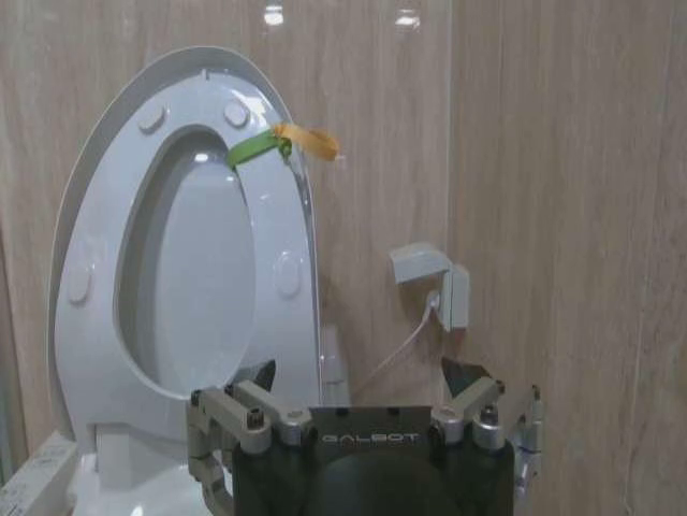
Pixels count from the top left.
Prompt: What is the distance between the camera and the spot at (250, 45) in cm?
Response: 75.3

Prompt: I'd like to know how much farther the spot at (385, 231) is than the spot at (619, 424) from where the camera is. Give it in cm.
Response: 43.0

Prompt: Camera-to-spot at (515, 367) range in cm?
Response: 57.4

Prompt: What distance is there between the spot at (501, 100) and the spot at (520, 294) in cm?
Response: 25.3

Prompt: Please compute the straight-line distance between the spot at (435, 29) and the spot at (385, 231). Give it in cm.
Response: 34.6

